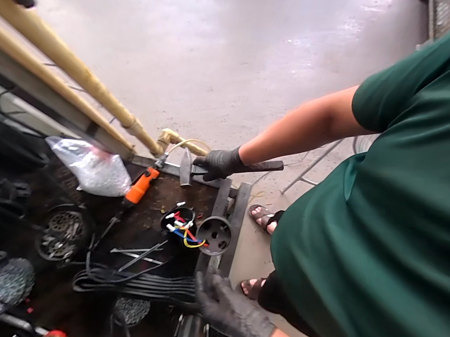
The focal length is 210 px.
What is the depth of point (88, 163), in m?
0.554
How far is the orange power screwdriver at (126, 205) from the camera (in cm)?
65.5
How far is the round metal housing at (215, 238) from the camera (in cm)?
53.2
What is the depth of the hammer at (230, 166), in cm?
63.7
